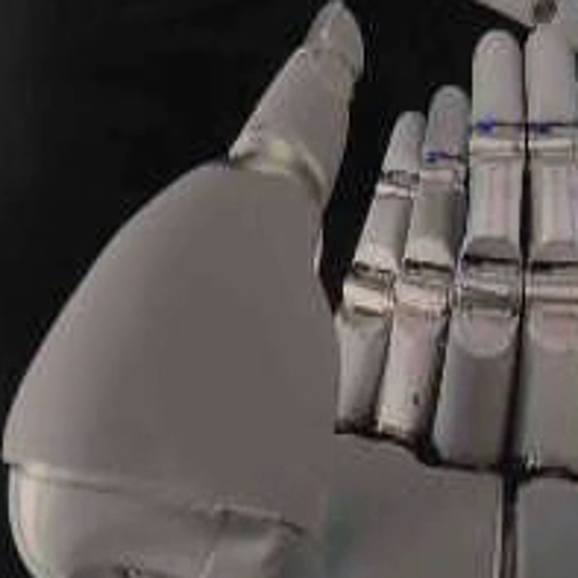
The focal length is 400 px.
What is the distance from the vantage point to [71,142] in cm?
76.6

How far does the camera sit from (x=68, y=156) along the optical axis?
760 millimetres

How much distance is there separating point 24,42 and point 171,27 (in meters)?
0.51

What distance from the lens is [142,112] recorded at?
0.74m

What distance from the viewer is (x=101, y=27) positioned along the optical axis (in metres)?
0.81

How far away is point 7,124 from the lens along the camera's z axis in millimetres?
824

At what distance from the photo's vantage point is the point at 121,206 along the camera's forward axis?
2.318 ft

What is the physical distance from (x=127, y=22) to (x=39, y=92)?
270mm

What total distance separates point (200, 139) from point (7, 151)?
54.7 centimetres

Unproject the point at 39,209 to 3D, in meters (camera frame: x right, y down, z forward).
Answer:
(-0.540, -0.119, 0.754)

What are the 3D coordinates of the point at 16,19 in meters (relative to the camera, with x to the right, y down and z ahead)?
(-0.830, -0.609, 0.901)

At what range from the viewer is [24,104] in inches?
32.37

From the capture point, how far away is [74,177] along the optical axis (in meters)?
0.75

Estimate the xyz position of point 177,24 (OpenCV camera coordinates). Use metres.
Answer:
(-0.246, -0.452, 0.758)

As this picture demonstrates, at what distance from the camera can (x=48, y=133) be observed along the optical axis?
786 mm
